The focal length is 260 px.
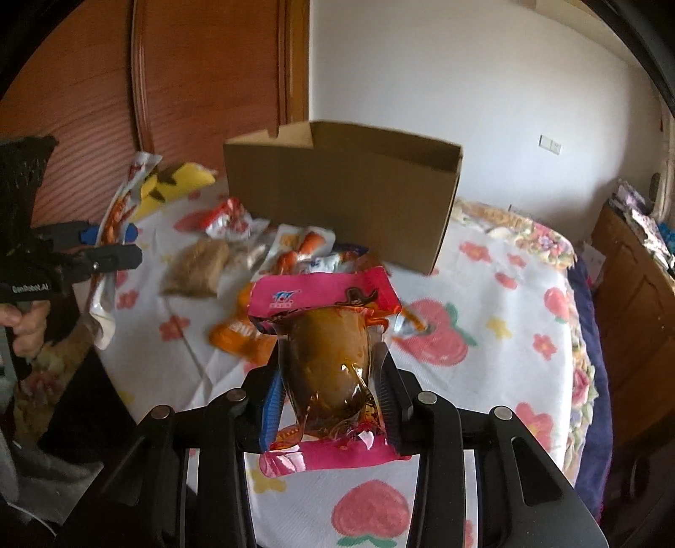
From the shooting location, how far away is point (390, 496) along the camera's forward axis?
11.9 cm

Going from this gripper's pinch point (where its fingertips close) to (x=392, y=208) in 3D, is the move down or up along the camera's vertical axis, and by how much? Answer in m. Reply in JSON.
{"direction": "up", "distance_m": 0.109}

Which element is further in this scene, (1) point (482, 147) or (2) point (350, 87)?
(2) point (350, 87)

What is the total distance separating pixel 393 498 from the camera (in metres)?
0.118

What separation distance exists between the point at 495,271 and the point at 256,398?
1.093ft

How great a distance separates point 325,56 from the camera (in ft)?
5.064

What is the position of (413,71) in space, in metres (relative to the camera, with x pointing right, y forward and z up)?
(0.589, 1.336, 1.473)

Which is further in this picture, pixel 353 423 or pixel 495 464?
pixel 353 423

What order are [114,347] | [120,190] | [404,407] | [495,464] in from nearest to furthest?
[495,464], [404,407], [120,190], [114,347]

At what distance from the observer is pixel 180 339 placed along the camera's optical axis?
20.6 cm

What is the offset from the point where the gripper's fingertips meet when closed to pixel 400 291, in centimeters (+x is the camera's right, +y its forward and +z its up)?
(7.2, 13.5, 2.3)

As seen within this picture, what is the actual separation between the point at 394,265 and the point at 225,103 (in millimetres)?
950

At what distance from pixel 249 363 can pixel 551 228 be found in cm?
215.9

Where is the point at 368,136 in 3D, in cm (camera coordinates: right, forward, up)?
(7.0, 42.2, 26.1)

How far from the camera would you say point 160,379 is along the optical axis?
6.77 inches

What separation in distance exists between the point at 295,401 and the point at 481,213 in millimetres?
1173

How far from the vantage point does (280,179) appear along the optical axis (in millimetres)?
296

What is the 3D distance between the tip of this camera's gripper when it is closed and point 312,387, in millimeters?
53

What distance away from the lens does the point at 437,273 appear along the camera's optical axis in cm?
29.0

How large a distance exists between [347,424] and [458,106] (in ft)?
6.491

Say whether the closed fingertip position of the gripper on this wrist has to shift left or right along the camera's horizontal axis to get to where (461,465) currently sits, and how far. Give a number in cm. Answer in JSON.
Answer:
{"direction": "right", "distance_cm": 3.0}

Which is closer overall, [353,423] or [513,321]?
[353,423]

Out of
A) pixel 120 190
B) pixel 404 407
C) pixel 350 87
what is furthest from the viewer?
pixel 350 87

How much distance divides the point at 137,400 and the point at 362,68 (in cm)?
221.3

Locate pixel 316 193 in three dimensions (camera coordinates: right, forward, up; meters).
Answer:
(-0.016, 0.285, 0.097)

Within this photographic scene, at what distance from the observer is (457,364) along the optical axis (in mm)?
196

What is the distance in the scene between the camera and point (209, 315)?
0.230 m
